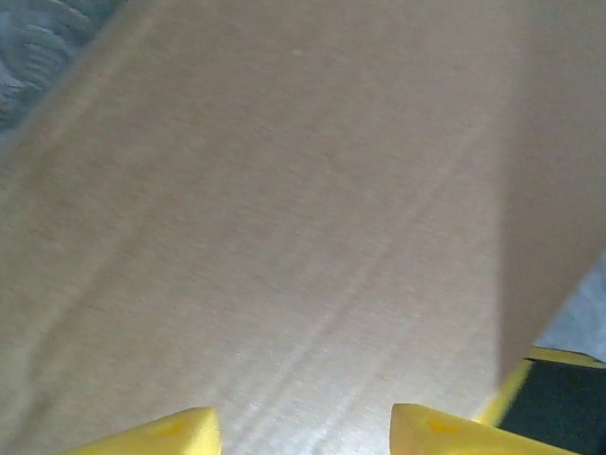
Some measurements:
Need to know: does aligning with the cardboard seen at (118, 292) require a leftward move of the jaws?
yes
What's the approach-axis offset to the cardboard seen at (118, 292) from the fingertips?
around 0.050 m
